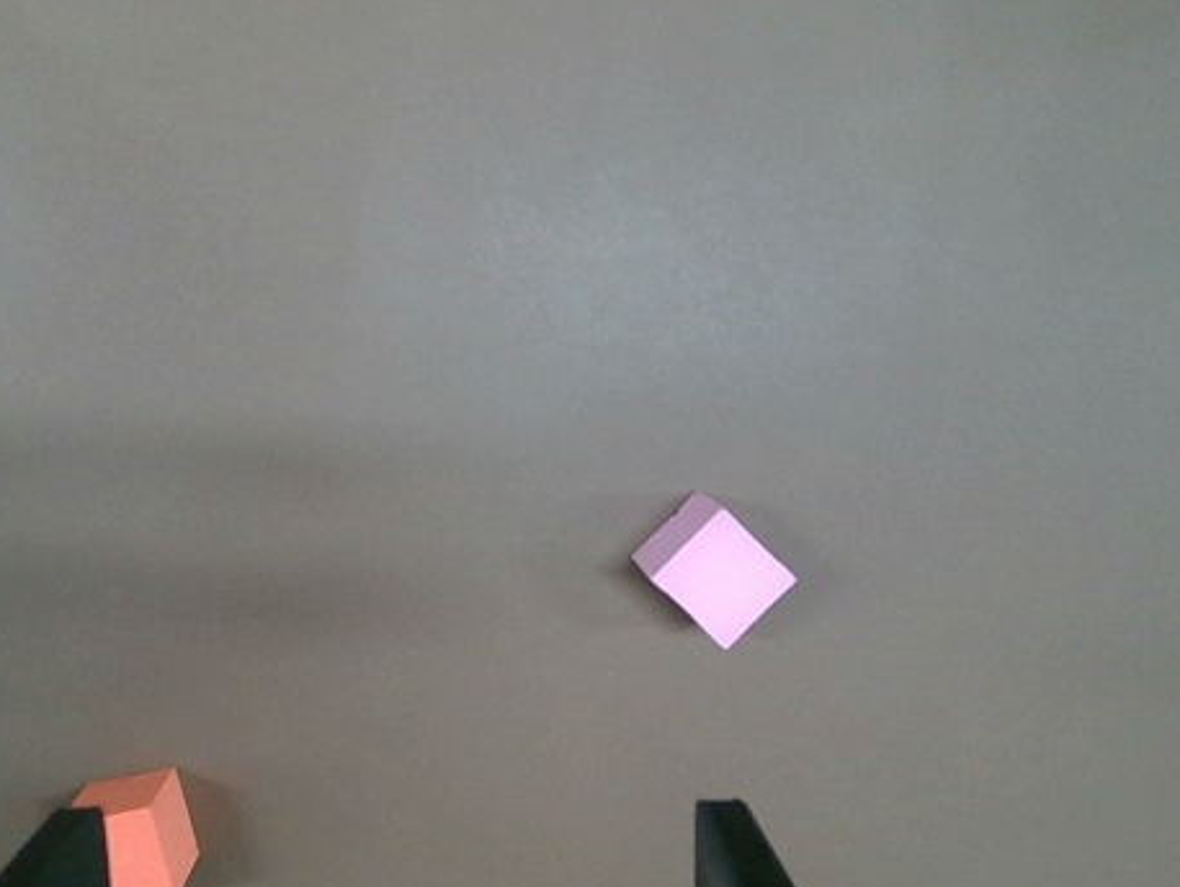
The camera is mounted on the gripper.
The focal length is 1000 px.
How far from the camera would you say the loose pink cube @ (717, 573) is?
The depth is 57.1cm.
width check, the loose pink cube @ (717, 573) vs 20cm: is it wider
no
